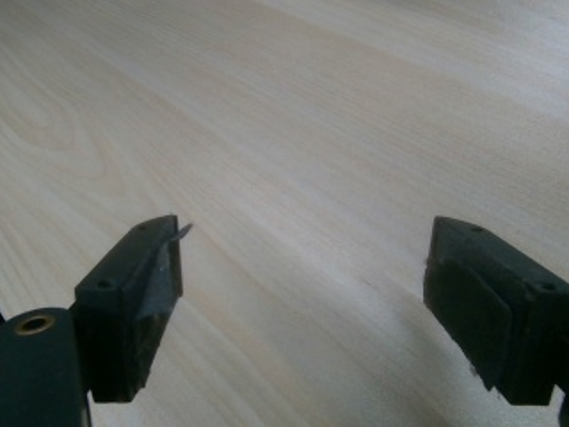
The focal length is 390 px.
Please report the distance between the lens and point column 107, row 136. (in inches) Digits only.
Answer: 7.1
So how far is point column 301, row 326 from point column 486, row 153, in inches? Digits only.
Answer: 3.7
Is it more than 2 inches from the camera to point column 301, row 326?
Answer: yes
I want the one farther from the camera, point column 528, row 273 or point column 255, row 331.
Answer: point column 255, row 331
